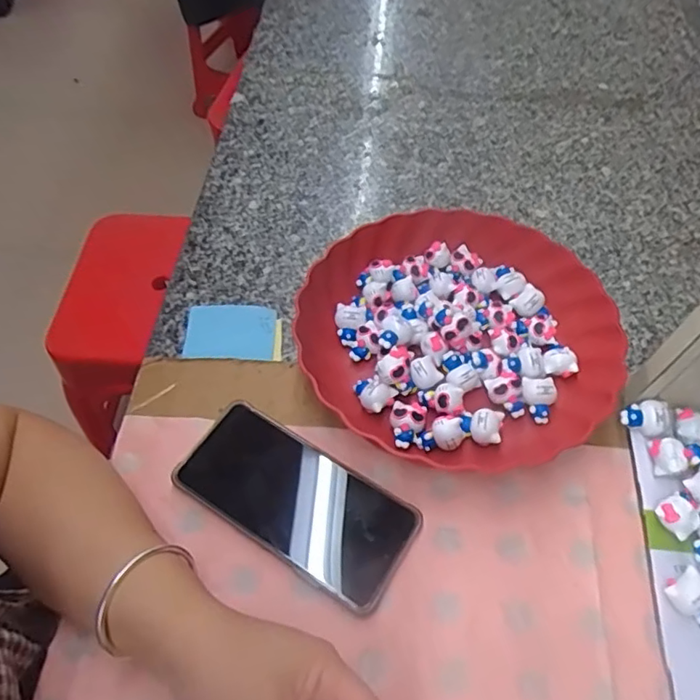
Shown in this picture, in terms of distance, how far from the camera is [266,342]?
467 millimetres

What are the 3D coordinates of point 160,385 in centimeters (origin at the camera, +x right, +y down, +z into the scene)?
(-14.9, 2.8, 44.4)

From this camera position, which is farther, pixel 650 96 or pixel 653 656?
pixel 650 96

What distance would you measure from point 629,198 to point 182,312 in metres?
0.452

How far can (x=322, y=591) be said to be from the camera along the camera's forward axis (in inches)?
14.26

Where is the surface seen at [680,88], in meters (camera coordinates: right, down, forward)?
(0.388, -0.308, 0.661)

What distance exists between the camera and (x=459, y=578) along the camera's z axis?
0.375 metres

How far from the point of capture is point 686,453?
378mm

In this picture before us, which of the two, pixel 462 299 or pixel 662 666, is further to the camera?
pixel 462 299

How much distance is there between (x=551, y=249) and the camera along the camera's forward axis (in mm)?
481

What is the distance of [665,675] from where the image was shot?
33.6 cm

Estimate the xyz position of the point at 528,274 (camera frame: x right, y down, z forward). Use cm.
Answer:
(15.8, -6.6, 49.6)

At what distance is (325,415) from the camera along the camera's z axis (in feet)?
1.421

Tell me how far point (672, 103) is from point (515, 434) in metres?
0.483

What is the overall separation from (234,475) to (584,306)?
12.00 inches

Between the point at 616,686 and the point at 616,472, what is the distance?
0.460 ft

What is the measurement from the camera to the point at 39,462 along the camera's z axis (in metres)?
0.347

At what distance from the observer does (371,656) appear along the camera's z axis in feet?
1.134

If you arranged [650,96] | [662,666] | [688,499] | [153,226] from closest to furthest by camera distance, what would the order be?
[662,666], [688,499], [650,96], [153,226]

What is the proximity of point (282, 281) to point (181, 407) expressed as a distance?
145 mm

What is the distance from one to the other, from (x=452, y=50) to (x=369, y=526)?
608 millimetres

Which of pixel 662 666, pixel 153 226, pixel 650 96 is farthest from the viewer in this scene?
pixel 153 226

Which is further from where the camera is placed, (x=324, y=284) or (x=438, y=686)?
(x=324, y=284)
